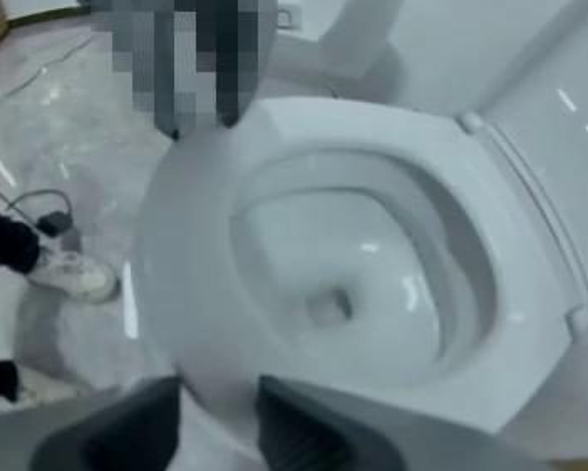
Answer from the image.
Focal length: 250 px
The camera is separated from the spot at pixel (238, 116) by seven inches.
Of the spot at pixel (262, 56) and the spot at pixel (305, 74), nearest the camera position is the spot at pixel (262, 56).
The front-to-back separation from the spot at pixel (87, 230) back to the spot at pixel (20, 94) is five inches.
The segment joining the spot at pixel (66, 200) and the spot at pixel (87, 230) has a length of five inches.
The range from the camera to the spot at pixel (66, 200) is twenty-one inches.
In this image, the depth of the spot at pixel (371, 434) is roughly two inches.
